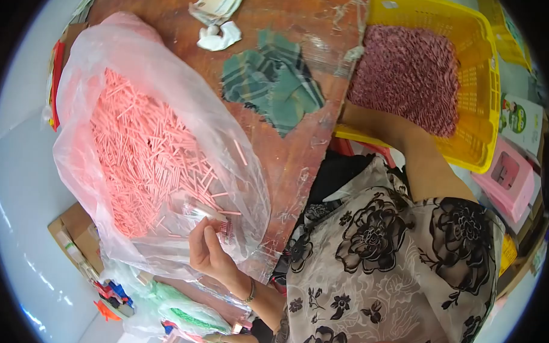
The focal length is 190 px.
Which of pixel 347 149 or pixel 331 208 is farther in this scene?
pixel 347 149

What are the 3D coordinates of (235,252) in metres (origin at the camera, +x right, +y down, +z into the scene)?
(-0.091, 0.188, 0.396)

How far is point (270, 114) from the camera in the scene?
0.763 ft

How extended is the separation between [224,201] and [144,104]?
0.237 metres

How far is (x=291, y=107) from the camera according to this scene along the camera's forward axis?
0.726ft

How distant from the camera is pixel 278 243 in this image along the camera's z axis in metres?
0.351

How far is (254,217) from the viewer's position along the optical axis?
0.327 m

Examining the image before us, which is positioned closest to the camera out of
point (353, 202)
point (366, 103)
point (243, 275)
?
point (353, 202)

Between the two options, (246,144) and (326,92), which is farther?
(246,144)

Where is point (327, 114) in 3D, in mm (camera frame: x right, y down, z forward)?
(69, -74, 227)

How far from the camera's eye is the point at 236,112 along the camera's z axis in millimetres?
258

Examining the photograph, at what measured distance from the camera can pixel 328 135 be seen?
239 millimetres

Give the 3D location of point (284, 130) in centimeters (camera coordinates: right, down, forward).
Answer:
(1.4, -5.6, 24.9)

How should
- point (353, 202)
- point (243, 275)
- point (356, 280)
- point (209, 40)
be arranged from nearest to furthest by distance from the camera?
point (356, 280) → point (209, 40) → point (353, 202) → point (243, 275)

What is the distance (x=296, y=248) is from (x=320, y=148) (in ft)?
0.653

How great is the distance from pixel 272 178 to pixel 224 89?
0.155m

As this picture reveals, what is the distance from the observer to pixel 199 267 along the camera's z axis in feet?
0.855

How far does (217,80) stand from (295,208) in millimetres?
238

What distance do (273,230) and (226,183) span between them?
0.414ft

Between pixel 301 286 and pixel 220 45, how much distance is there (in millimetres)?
385

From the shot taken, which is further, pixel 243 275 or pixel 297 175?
pixel 243 275

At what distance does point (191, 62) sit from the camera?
24.2 cm

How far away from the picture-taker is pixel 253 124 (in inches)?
10.27
